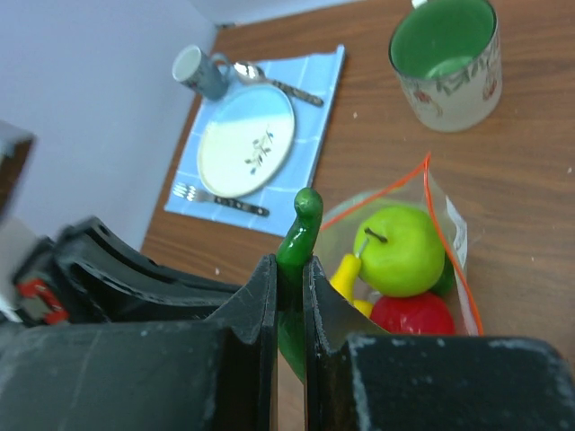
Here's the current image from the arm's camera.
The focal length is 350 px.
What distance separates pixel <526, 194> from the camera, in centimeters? 37 cm.
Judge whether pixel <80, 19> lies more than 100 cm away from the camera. Nope.
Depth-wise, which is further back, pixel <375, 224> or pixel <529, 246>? Pixel <529, 246>.
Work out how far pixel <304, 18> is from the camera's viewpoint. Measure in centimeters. 63 cm.
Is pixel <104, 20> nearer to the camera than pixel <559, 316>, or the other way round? Pixel <559, 316>.
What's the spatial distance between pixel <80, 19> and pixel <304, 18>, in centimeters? 38 cm.
